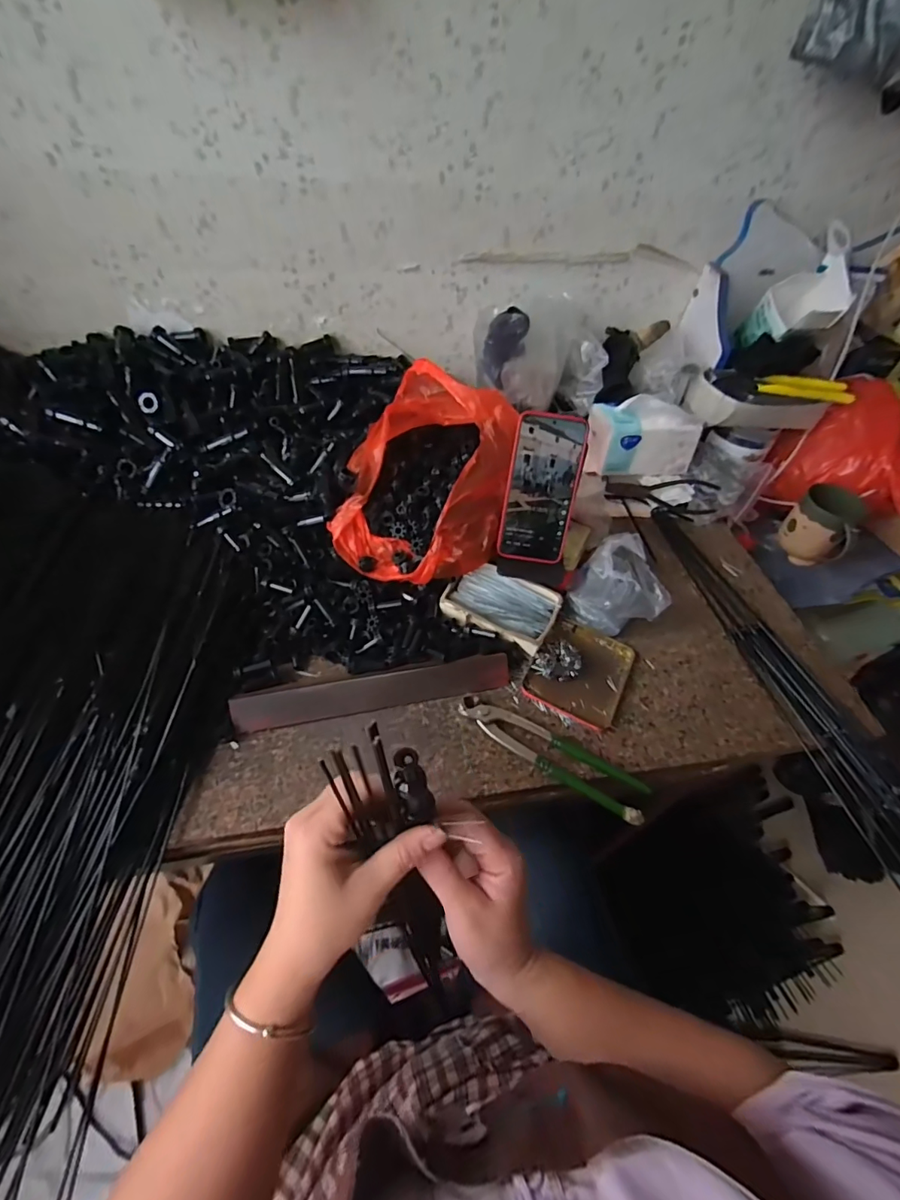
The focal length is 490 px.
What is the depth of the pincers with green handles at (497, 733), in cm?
49.6
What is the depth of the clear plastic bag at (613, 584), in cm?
61.0
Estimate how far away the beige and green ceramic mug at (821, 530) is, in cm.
75.3
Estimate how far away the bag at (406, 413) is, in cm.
59.2
